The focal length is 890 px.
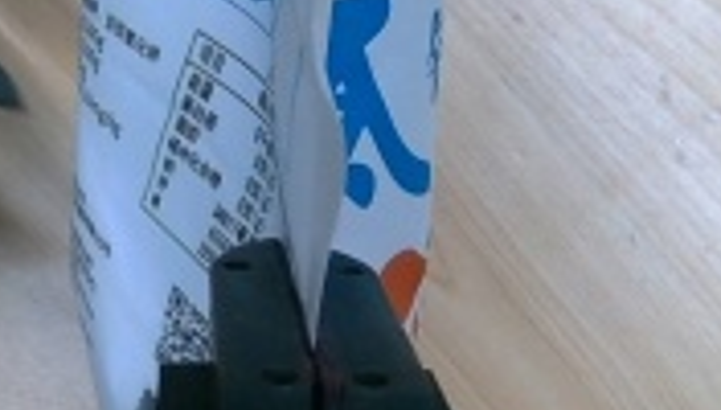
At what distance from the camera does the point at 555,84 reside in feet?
0.88

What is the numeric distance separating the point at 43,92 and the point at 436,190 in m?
0.12

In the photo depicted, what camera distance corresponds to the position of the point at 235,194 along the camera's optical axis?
0.489 feet

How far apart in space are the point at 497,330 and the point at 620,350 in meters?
0.04

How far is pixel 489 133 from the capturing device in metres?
0.27

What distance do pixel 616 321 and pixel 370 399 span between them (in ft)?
0.69

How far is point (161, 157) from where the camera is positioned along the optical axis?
0.509 feet

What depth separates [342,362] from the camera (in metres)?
0.09

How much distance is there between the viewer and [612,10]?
0.27m

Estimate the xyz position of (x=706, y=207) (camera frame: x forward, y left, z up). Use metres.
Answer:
(0.279, -0.098, -0.001)

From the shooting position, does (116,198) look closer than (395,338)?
No

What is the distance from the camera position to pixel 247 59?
142mm

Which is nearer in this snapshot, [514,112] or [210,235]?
[210,235]

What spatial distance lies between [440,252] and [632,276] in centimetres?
5.7

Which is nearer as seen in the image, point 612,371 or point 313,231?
point 313,231

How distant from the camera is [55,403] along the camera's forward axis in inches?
9.81

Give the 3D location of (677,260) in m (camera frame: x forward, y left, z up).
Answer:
(0.279, -0.091, -0.017)

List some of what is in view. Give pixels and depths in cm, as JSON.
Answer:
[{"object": "white pouch", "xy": [260, 59], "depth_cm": 14.0}]
